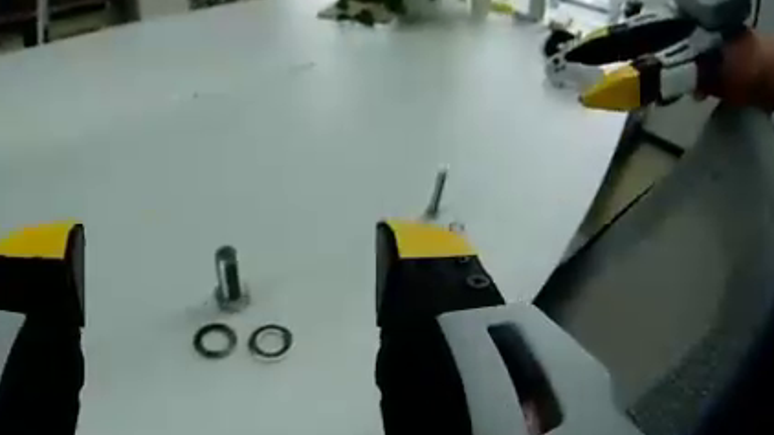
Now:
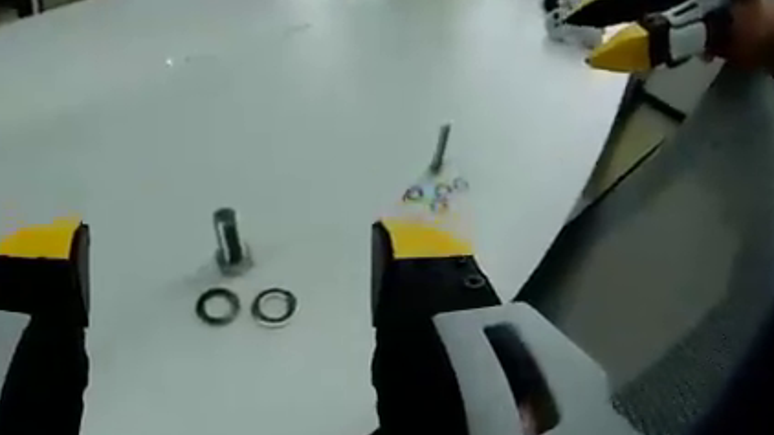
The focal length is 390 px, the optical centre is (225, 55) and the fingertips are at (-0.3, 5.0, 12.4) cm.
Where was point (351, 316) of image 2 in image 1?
[348, 345]
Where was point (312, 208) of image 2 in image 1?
[311, 246]
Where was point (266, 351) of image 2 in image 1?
[262, 385]
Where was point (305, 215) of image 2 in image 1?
[304, 253]
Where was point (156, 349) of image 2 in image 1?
[154, 379]
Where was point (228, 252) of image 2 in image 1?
[227, 289]
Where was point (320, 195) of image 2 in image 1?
[319, 234]
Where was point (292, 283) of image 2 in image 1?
[289, 320]
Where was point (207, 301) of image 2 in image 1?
[205, 335]
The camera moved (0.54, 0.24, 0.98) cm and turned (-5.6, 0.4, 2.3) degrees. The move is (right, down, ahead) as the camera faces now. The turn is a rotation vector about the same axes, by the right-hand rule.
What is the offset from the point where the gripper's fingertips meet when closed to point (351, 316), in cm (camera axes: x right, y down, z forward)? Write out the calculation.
In image 1: (348, 345)
Lens distortion: too large to triangulate
Estimated depth ≈ 23.6 cm
Right of the camera ≈ 9.6 cm
Down from the camera ≈ 19.8 cm
From the fingertips = (right, down, depth) - fingertips = (9.6, 19.8, 23.6) - (-0.3, 5.0, 12.4) = (9.9, 14.8, 11.2) cm
Would closing now pinch that exact spot? no
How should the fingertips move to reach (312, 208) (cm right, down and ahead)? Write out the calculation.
In image 1: (311, 246)
Lens distortion: too large to triangulate
Estimated depth ≈ 34.7 cm
Right of the camera ≈ 8.4 cm
Down from the camera ≈ 14.6 cm
From the fingertips = (right, down, depth) - fingertips = (8.4, 14.6, 34.7) - (-0.3, 5.0, 12.4) = (8.7, 9.6, 22.3) cm
Would closing now pinch that exact spot? no
